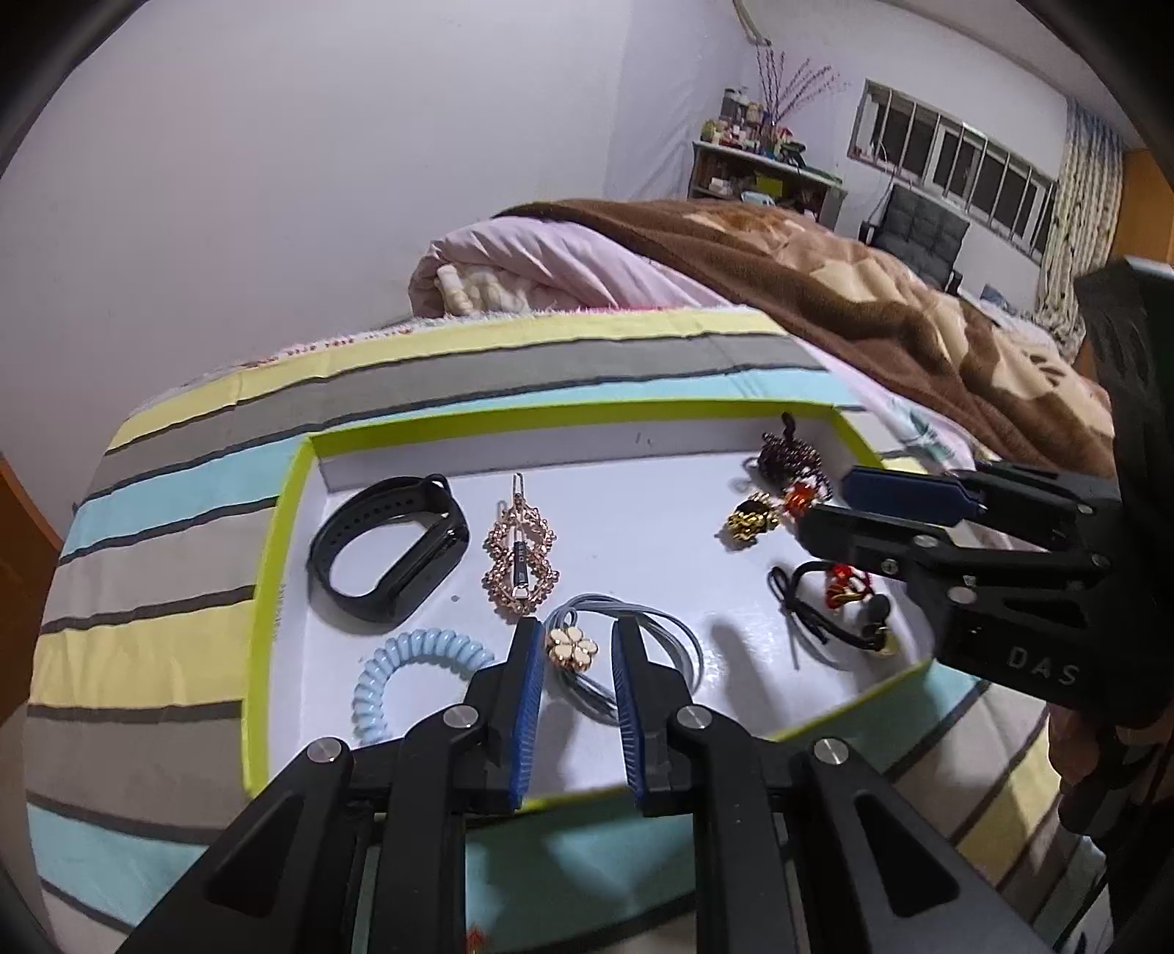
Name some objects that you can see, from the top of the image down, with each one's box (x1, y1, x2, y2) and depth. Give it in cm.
pink quilt: [409, 216, 730, 318], 50.4 cm
dark beaded hair tie: [757, 412, 831, 497], 21.5 cm
gold hair tie: [483, 473, 559, 617], 16.7 cm
black fitness band: [307, 474, 470, 627], 15.3 cm
gold hair tie: [726, 492, 779, 544], 19.2 cm
light blue coil hair tie: [352, 629, 495, 746], 14.4 cm

